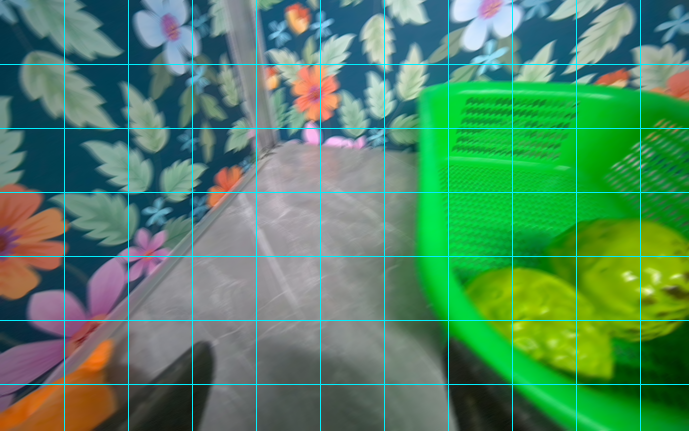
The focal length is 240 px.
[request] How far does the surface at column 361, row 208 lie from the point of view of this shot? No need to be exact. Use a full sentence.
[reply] From the viewpoint of this photo, the surface at column 361, row 208 is 310 mm away.
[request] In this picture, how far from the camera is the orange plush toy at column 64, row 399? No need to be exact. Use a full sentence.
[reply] Looking through the camera, the orange plush toy at column 64, row 399 is about 127 mm away.
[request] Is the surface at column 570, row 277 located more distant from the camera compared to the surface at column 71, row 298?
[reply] nope
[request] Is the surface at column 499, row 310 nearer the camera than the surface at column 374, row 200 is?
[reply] yep
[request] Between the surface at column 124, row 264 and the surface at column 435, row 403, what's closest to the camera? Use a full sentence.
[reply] The surface at column 124, row 264 and the surface at column 435, row 403 differ in depth, and the closer of them is the surface at column 435, row 403.
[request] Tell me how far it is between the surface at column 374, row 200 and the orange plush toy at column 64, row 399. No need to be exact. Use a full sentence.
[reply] A string stretched from the surface at column 374, row 200 to the orange plush toy at column 64, row 399 would measure 299 mm.
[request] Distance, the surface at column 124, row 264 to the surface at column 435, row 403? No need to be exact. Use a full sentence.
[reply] The vector from the surface at column 124, row 264 to the surface at column 435, row 403 has a length of 343 mm.
